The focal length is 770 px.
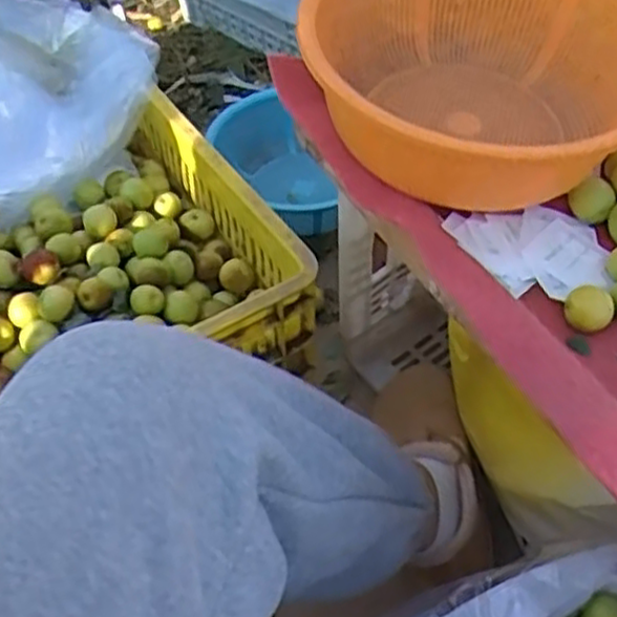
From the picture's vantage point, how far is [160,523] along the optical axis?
37.7 cm

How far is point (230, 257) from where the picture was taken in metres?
0.817

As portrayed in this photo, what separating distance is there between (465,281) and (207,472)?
0.688 feet

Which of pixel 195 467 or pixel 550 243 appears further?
pixel 550 243

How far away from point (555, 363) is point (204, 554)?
0.757 ft

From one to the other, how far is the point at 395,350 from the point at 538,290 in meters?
0.424

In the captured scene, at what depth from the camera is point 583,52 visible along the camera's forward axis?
63.6 cm

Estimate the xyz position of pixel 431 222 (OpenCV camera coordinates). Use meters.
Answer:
(0.088, -0.061, 0.547)

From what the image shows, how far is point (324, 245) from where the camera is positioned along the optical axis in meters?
1.117

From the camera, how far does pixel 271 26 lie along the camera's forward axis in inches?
54.61

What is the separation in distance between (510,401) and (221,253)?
0.334 m

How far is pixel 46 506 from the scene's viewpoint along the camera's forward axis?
0.364 meters

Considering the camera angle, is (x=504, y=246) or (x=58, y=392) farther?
(x=504, y=246)

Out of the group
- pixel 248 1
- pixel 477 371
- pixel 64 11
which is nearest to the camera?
pixel 477 371

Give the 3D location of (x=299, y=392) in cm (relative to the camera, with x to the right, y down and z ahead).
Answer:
(-0.6, 5.4, 50.0)

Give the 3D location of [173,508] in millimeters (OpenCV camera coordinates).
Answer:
(-67, 99, 387)

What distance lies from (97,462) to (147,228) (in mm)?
468

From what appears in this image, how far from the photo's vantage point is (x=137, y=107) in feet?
2.792

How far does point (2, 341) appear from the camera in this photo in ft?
2.349

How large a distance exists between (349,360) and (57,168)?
40.3 cm

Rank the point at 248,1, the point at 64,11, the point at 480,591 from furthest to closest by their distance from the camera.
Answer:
the point at 248,1 > the point at 64,11 > the point at 480,591

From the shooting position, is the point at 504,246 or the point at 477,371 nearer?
the point at 504,246

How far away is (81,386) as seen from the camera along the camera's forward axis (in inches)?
15.52
